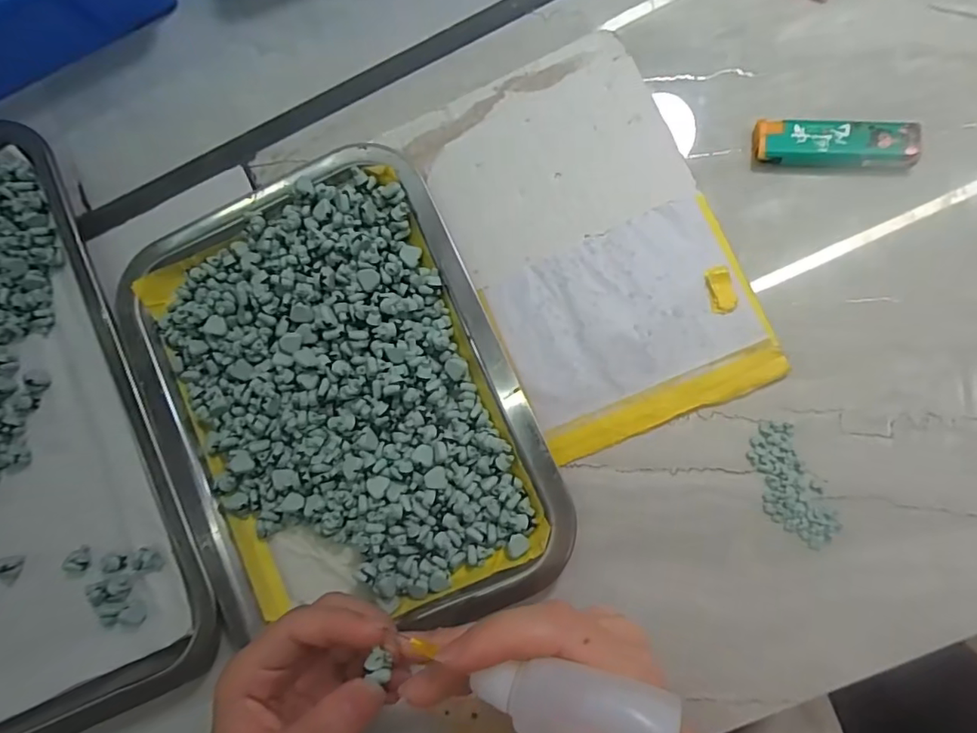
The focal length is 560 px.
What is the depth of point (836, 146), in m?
0.289
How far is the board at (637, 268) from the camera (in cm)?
30.4
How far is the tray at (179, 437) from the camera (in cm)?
30.7
